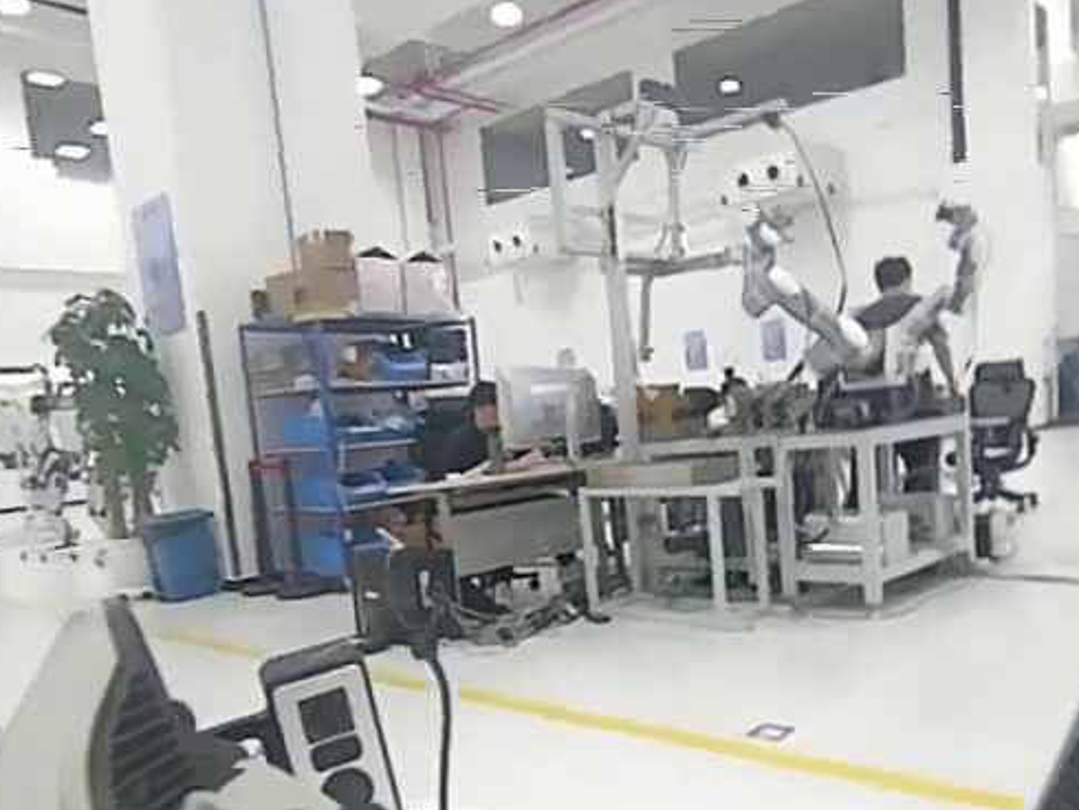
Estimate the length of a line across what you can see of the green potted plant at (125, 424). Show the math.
Actual span ≈ 135.0 cm
Edge pixels: (89, 290), (149, 511)
Span in pixels = √((149 - 89)² + (511 - 290)²) = 229 px
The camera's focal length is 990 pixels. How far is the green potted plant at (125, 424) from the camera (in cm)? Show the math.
Depth = focal length · actual span / span in pixels = 990 · 135.0 / 229 = 583.6 cm
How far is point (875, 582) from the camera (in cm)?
414.3
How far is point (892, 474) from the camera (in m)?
4.628
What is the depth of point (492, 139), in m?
7.473
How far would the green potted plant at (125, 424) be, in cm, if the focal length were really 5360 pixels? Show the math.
Depth = focal length · actual span / span in pixels = 5360 · 135.0 / 229 = 3159.8 cm
